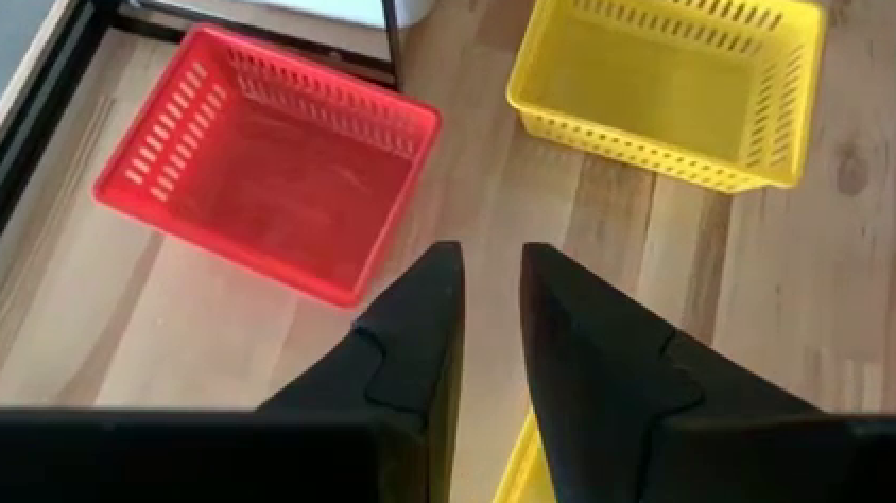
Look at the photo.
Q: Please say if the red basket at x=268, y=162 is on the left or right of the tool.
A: Left, as far as I can tell.
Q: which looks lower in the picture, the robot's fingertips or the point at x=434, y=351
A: In the picture, the point at x=434, y=351 appears lower than the robot's fingertips.
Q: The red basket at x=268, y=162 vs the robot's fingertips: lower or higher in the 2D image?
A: In the 2D image, the red basket at x=268, y=162 appears higher than the robot's fingertips.
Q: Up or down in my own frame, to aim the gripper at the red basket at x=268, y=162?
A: To aim directly at the red basket at x=268, y=162, the end effector must shift, in its own frame, down.
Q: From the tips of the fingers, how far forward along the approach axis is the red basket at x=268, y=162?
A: That'd be 28.9 cm.
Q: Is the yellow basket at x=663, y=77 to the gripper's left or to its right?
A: The answer is right.
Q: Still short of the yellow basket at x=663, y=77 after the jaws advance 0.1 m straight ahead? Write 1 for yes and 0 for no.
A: 1
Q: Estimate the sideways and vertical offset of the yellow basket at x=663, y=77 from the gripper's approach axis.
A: It's 12.7 cm to the right and 4.3 cm down in the gripper's frame.
